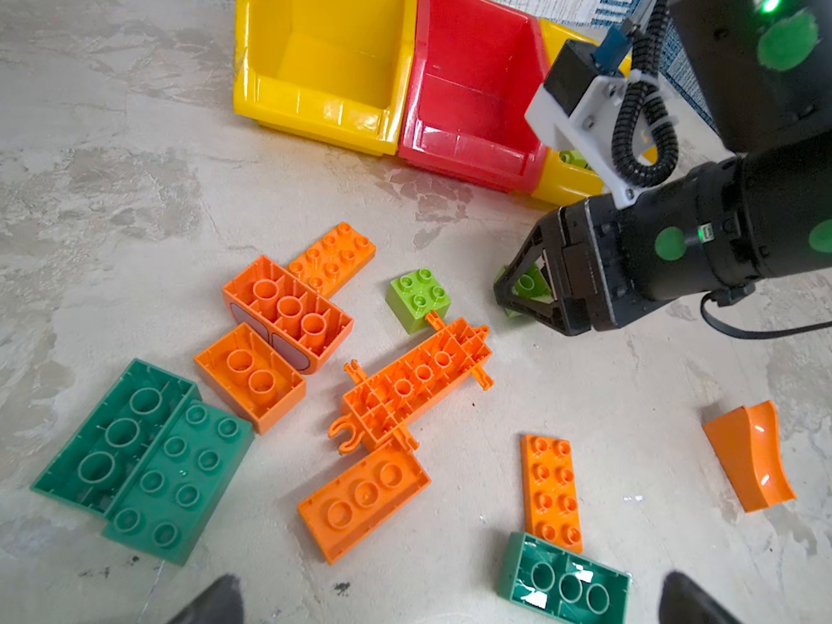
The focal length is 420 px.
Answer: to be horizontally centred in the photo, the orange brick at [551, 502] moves left.
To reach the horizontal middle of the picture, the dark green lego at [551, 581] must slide left.
